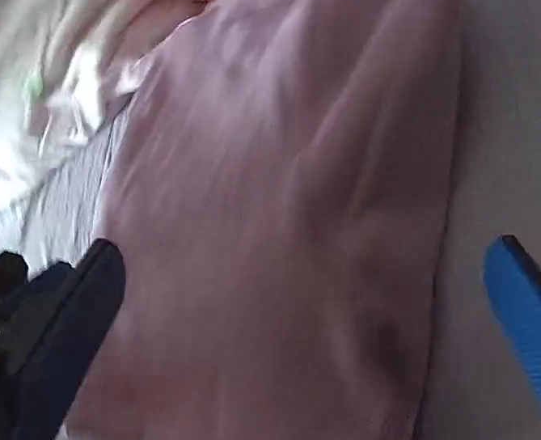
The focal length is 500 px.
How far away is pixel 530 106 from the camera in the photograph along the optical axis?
15.8cm

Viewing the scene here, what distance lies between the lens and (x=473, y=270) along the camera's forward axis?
0.530 feet

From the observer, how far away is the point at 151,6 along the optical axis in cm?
31.0

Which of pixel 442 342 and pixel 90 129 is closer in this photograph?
pixel 442 342

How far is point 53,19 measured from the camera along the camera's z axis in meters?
0.309

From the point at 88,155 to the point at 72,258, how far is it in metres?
0.093

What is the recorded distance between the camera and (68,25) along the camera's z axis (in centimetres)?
31.2

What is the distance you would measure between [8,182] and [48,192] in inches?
1.88

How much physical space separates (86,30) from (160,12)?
5.6 centimetres

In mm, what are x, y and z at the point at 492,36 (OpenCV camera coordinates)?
(89, -71, 176)

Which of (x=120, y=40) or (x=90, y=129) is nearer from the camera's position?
(x=120, y=40)

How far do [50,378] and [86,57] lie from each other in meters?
0.298

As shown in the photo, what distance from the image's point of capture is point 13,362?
73mm

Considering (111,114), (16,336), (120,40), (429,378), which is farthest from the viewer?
(111,114)

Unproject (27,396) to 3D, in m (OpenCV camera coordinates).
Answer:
(-0.039, 0.031, 0.071)

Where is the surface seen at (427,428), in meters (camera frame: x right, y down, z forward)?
(0.052, 0.075, 0.158)

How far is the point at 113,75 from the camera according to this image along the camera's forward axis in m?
0.331

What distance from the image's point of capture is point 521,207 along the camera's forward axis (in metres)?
0.154

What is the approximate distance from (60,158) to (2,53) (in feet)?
0.435

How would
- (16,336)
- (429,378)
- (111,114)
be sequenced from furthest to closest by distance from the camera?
(111,114) → (429,378) → (16,336)

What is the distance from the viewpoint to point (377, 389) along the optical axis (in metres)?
0.157

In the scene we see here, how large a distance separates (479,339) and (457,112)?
87 millimetres

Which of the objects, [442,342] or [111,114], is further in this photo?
[111,114]
